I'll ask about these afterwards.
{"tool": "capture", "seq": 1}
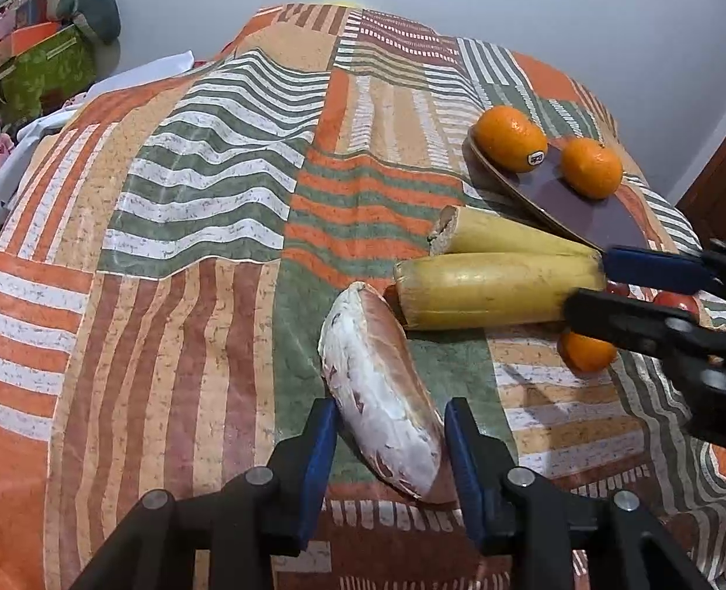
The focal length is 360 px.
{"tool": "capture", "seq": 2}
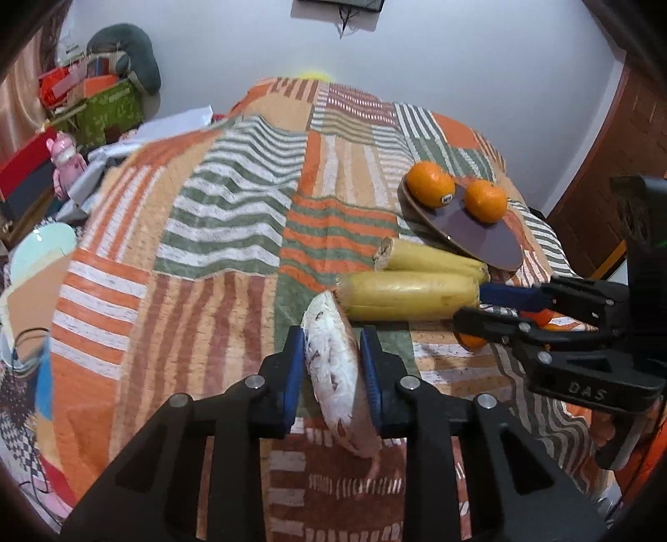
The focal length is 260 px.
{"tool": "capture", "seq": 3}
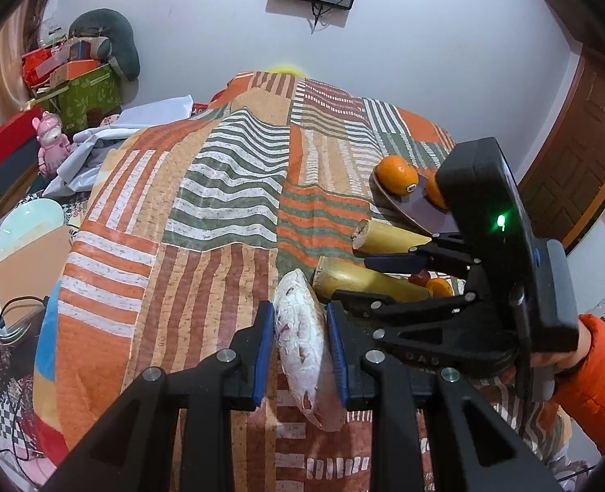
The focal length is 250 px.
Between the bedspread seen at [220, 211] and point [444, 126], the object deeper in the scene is point [444, 126].
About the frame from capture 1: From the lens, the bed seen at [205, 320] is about 14.6 cm away.
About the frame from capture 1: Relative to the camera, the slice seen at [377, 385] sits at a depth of 11.3 cm.
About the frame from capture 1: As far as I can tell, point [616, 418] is 14.7 cm from the camera.
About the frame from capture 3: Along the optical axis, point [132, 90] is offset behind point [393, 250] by 78.5 cm.
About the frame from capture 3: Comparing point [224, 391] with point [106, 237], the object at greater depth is point [106, 237].
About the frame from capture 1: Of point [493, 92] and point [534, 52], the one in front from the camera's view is point [493, 92].
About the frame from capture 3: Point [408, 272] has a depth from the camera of 19.6 cm.
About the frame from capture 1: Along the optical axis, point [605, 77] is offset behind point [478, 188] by 85.1 cm.
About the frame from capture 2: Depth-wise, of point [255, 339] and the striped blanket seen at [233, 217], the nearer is point [255, 339].
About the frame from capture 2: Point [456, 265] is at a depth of 20.8 cm.
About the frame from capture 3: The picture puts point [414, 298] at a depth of 19.6 cm.
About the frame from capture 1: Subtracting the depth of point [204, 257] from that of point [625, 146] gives 123.9 cm.
